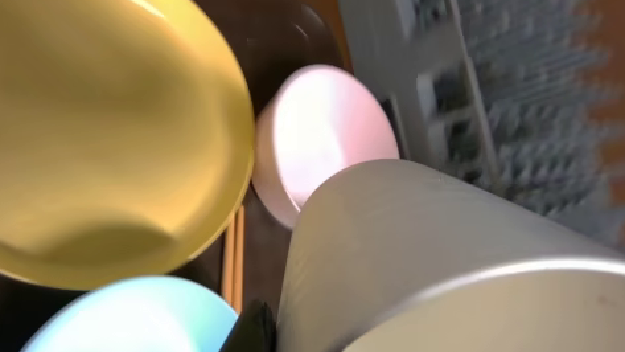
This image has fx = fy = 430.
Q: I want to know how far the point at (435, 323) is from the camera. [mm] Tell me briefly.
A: Estimated at 128 mm.
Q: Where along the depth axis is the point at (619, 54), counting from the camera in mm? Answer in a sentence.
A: The depth is 722 mm.
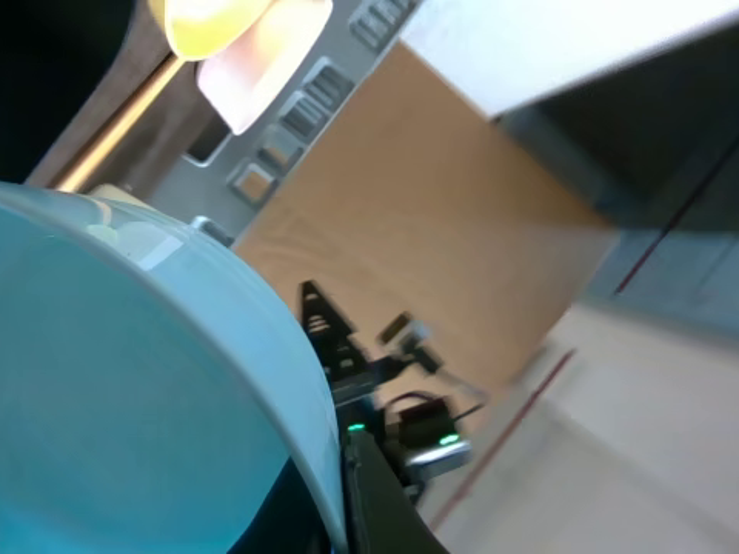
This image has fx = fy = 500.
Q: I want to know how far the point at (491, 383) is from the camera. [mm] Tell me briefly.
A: Estimated at 1169 mm.
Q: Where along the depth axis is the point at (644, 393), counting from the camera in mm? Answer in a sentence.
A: The depth is 1515 mm.
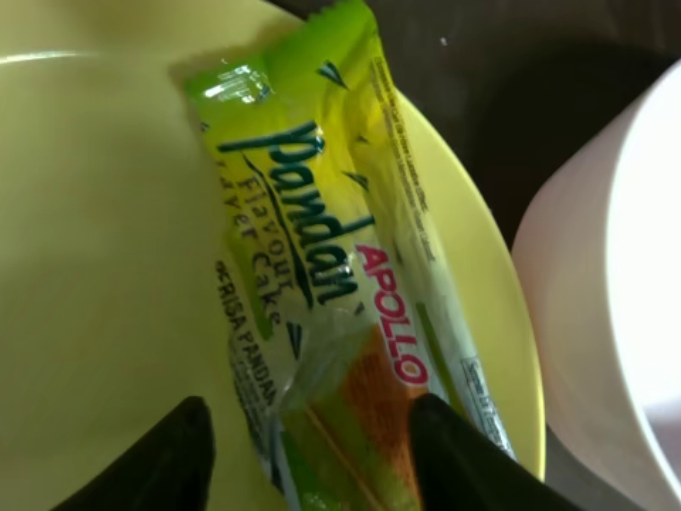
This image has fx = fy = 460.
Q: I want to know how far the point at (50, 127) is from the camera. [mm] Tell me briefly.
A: Estimated at 102 mm.
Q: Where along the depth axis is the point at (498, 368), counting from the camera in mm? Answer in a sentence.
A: The depth is 107 mm.
